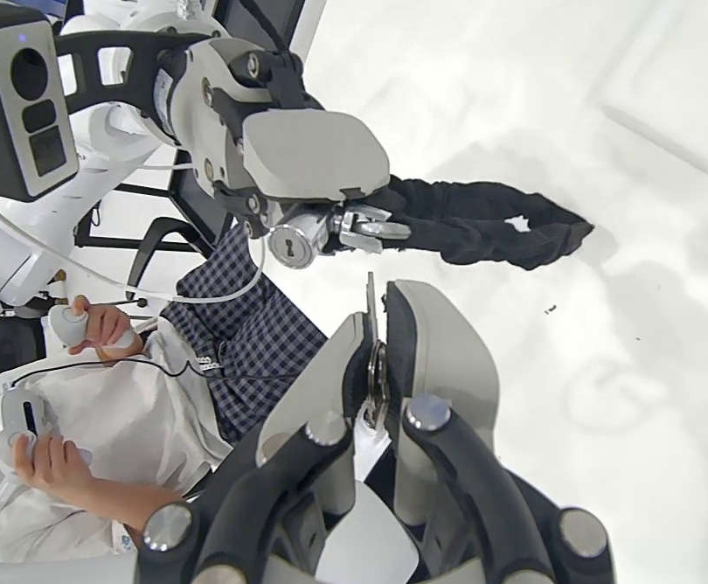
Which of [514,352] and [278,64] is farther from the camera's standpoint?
[514,352]

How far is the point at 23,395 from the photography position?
727mm

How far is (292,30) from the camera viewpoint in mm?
951

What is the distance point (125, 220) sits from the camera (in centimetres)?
258.3

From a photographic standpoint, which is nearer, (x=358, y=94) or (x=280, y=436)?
(x=280, y=436)

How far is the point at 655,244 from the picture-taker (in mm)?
329

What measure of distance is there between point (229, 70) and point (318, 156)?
0.215 ft

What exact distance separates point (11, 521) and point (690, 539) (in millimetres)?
912

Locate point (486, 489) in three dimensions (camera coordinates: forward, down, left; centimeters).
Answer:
(6.7, 3.3, -2.2)

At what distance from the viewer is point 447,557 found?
0.075 m

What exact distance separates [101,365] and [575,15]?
0.911m

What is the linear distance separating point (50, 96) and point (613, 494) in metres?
0.480

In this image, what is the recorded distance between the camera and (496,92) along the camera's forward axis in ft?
1.391

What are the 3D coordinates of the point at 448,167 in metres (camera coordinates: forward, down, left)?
(0.464, -0.139, -0.103)

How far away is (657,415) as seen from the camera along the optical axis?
32.7cm

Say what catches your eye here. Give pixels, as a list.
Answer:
- silver key (372, 294)

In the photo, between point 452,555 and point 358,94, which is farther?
point 358,94

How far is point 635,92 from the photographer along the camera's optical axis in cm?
30.5
